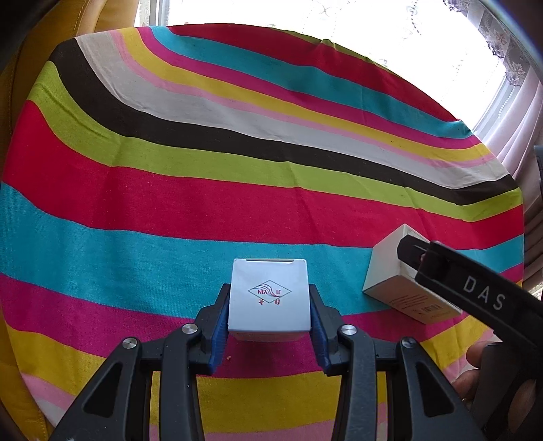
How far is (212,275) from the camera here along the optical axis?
0.491 feet

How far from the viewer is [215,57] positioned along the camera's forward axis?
26.6 cm

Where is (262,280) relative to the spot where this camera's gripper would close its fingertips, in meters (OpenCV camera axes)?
(-0.003, -0.012, -0.027)

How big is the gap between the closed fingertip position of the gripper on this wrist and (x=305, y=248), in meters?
0.060

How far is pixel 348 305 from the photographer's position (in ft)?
0.510

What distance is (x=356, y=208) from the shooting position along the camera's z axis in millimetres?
216

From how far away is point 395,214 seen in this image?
0.228 m

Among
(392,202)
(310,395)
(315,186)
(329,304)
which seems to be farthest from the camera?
(392,202)

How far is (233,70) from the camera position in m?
0.284

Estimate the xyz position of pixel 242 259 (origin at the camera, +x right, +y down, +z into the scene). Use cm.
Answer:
(-1.3, 1.3, 10.9)

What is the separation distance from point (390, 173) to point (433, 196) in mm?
106

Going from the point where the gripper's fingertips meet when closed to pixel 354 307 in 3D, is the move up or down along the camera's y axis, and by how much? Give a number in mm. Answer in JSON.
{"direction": "down", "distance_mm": 25}

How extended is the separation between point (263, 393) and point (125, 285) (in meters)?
0.127

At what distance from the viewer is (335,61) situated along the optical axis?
29.7cm

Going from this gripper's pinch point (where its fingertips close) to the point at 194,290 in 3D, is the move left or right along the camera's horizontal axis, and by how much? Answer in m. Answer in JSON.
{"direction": "left", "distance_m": 0.053}

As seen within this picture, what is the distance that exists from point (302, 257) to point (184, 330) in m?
0.117

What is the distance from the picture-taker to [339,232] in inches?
7.57

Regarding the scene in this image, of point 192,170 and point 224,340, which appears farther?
point 192,170

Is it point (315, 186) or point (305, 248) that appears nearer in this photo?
point (305, 248)

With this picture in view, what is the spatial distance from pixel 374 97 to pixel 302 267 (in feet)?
1.482

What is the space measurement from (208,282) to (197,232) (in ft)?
0.142

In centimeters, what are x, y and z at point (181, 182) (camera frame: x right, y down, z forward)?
(-8.4, -5.1, 18.7)

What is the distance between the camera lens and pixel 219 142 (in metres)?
0.227

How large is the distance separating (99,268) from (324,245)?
0.195m

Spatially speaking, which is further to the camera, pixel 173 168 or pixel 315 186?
pixel 315 186

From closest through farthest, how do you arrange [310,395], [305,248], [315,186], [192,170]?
[310,395] < [305,248] < [192,170] < [315,186]

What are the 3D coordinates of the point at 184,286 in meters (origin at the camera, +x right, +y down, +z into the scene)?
(-0.060, 0.038, 0.141)
